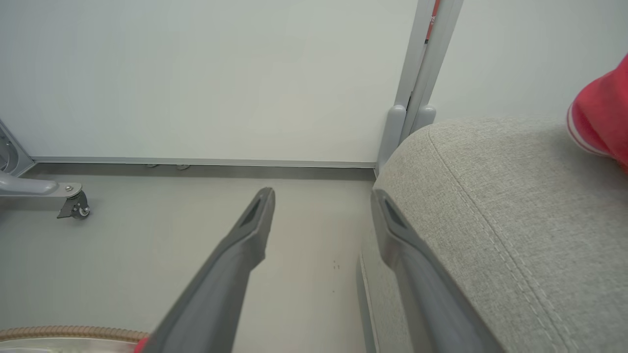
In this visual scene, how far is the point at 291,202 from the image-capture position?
0.653 metres

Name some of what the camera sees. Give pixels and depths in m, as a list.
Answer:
- wall post (417,74): 0.495 m
- grey seat (490,196): 0.181 m
- castor leg (68,200): 0.553 m

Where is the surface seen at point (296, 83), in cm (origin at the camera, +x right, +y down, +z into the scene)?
(-4.0, -23.9, 50.8)

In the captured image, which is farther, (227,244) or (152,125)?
(152,125)

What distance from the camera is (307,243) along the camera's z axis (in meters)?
0.558

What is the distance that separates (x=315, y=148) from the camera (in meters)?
0.613

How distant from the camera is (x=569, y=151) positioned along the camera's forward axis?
0.617ft

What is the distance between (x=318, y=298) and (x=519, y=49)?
0.630 m

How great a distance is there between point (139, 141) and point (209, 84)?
264 mm

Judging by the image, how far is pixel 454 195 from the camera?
0.656 ft

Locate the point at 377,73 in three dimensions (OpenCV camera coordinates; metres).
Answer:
(0.129, -0.254, 0.493)

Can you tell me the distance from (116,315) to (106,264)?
13.2 centimetres

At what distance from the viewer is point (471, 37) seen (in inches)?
17.46

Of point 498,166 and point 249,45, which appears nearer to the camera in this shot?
point 498,166

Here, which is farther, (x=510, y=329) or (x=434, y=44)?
(x=434, y=44)

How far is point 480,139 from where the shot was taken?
22.8cm

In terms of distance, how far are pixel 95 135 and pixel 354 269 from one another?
2.370 feet

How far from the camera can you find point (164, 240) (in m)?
0.548
